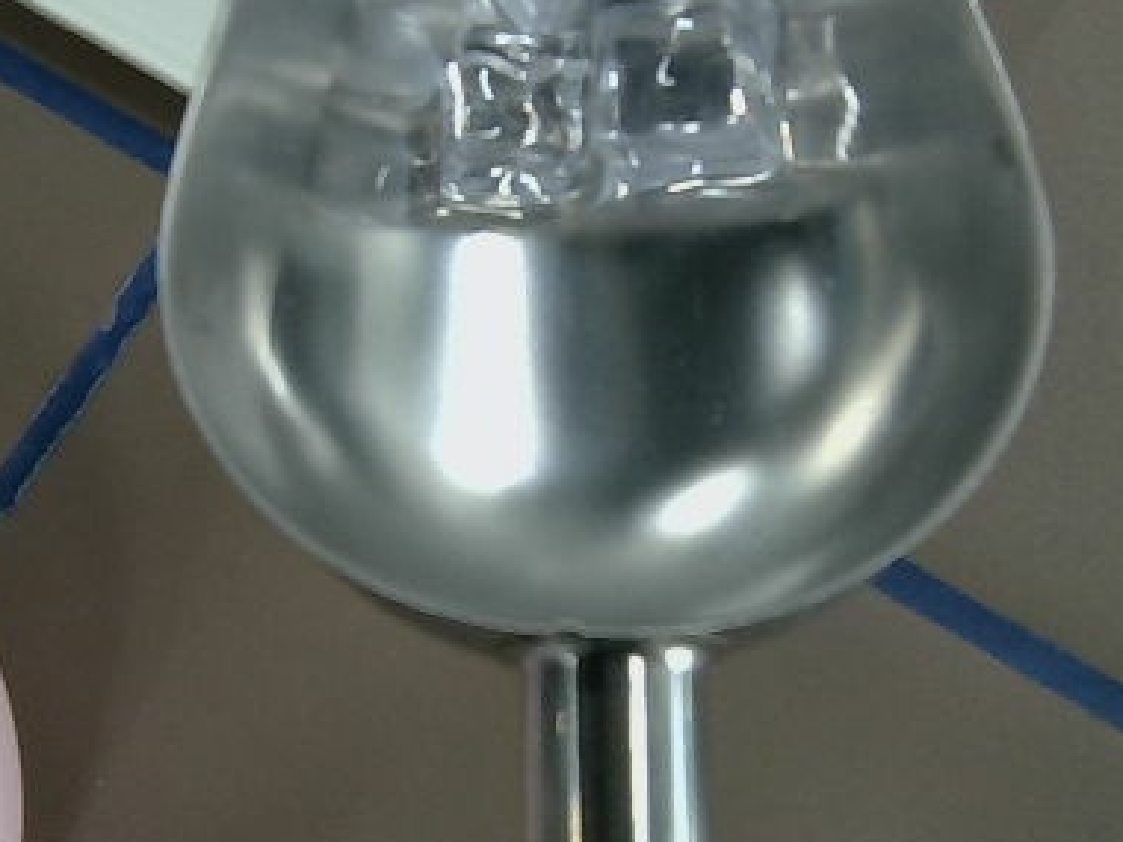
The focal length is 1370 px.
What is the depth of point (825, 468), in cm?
13.4
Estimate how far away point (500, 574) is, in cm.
13.1
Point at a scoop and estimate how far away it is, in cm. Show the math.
Pixel: (604, 435)
Endpoints: (208, 437), (1003, 437)
Size in pixels = 1003 - 208 = 795 px
Real size ≈ 8.5 cm
Distance from the camera = focal length * real size / size in pixels = 1370 * 8.5 / 795 = 14.6 cm
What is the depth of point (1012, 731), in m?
0.316
